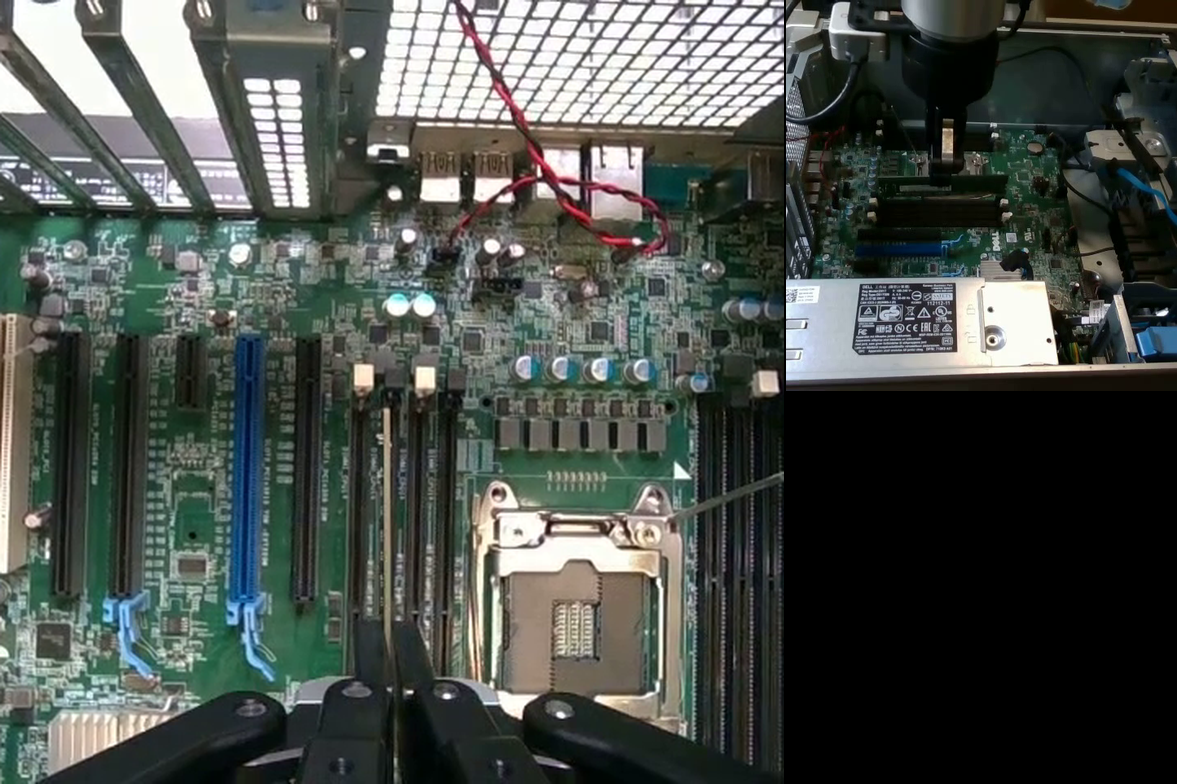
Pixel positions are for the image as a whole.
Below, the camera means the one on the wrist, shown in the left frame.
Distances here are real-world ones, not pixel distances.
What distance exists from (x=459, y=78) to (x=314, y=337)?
92 millimetres

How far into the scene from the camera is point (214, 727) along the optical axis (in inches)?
3.31

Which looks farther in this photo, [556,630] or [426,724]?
[556,630]

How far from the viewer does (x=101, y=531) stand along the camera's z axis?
216 mm

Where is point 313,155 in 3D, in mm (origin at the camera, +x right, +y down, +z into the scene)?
(-22, -64, 174)

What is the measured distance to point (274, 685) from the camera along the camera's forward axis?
22.0 centimetres

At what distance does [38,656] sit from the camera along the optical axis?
0.692ft

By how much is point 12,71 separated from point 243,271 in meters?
0.104

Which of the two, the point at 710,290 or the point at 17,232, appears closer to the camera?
the point at 17,232

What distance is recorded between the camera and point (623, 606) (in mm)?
232

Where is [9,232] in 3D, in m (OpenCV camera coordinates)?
(-0.136, -0.057, 0.218)

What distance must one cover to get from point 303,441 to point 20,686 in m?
0.130

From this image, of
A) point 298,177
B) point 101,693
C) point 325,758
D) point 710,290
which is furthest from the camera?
point 710,290

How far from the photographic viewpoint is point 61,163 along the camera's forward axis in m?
0.180

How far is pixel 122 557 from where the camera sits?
0.212 metres

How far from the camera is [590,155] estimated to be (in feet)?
0.691
